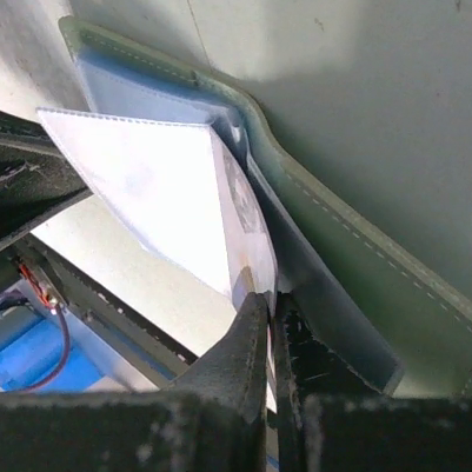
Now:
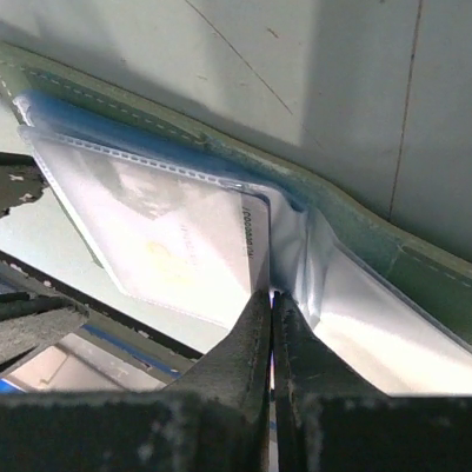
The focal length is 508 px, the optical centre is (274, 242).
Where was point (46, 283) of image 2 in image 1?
[119, 309]
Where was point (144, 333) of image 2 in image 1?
[182, 357]
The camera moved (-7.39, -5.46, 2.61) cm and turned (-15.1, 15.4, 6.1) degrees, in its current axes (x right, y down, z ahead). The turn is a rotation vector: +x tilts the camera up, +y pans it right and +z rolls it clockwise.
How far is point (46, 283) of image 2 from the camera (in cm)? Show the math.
Match in image 1: (119, 309)
Lens distortion: small
Without the rotation = (119, 309) rotated by (15.1, -15.4, -6.1) degrees = (-45, 200)
Disparity in x = -45 - 46 = -91 px
Pixels from centre = -45 - 274 = -319 px
Depth = (focal length * move right - pixels from centre * move ahead) / disparity = (508 * (-7.39) - (-319) * 2.61) / (-91) = (-3754.12 - (-832.59)) / (-91) = -2921.53 / (-91) = 32.1 cm
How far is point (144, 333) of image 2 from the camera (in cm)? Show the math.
Match in image 1: (182, 357)
Lens distortion: small
Without the rotation = (182, 357) rotated by (15.1, -15.4, -6.1) degrees = (41, 242)
Disparity in x = 41 - 144 = -103 px
Pixels from centre = 41 - 274 = -233 px
Depth = (focal length * move right - pixels from centre * move ahead) / disparity = (508 * (-7.39) - (-233) * 2.61) / (-103) = (-3754.12 - (-608.13)) / (-103) = -3145.99 / (-103) = 30.5 cm
